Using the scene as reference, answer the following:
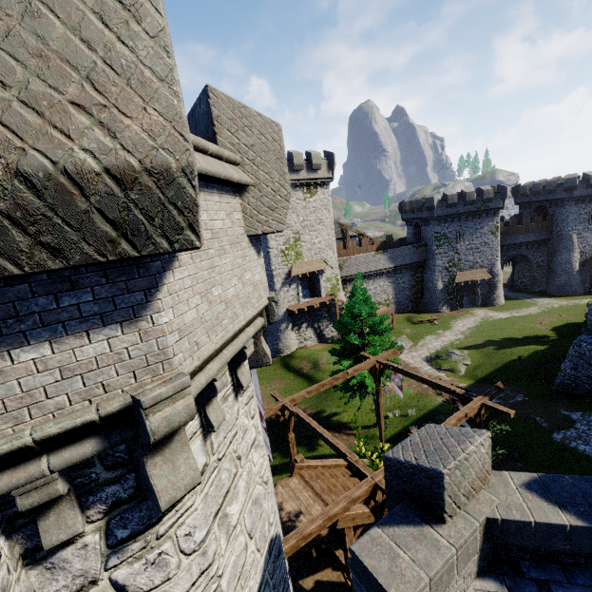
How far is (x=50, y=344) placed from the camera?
2.49 m

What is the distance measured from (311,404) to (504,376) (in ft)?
54.4

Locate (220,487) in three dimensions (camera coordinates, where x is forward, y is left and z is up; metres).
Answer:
(4.65, 1.15, -2.92)

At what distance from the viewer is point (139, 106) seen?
203cm

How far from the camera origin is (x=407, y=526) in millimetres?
4760

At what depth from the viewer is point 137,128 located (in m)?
2.04

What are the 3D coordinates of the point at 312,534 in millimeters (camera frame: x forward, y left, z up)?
(8254, -436, -6442)

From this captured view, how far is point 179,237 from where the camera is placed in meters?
2.45

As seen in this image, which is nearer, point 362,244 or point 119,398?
point 119,398

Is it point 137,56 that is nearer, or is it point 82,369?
point 137,56

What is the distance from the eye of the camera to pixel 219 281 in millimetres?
4107

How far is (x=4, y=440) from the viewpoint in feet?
7.68

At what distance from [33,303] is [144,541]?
3016mm

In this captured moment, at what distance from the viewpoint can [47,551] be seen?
2.86 meters

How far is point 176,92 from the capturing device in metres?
2.14

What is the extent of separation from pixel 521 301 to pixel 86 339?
185 ft

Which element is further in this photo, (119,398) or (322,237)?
(322,237)

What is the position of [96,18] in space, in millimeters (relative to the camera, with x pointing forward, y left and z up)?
(1859, 1227, 1708)

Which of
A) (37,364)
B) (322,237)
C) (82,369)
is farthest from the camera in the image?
(322,237)

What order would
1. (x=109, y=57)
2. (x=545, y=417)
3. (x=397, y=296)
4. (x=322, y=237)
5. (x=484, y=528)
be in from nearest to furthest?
(x=109, y=57)
(x=484, y=528)
(x=545, y=417)
(x=322, y=237)
(x=397, y=296)

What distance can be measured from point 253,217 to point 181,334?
2641 millimetres

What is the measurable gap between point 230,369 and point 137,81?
4.17 meters

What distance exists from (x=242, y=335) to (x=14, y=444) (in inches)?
118
